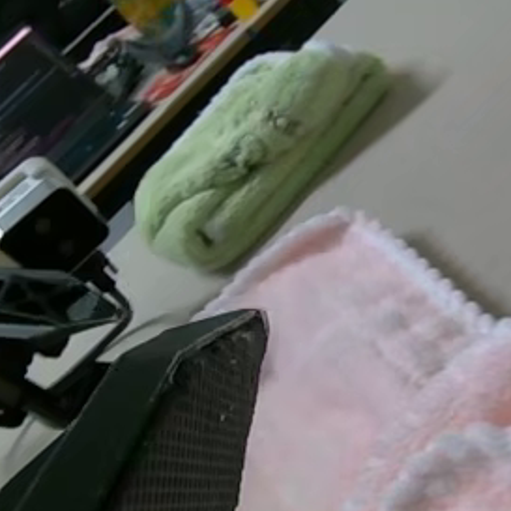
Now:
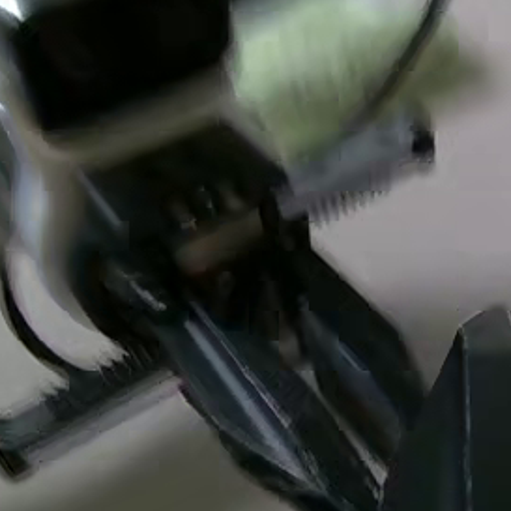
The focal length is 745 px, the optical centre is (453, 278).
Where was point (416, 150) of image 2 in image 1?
moved
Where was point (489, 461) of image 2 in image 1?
on the gripper
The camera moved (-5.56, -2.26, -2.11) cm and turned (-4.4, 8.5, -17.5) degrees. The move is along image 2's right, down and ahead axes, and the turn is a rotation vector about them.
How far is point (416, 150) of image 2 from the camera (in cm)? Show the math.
Match in image 1: it moved, so can't triangulate
Depth by eye: about 17.3 cm
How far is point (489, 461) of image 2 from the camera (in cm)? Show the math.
Match in image 1: it moves with the camera, so can't triangulate
Depth by eye: about 6.4 cm
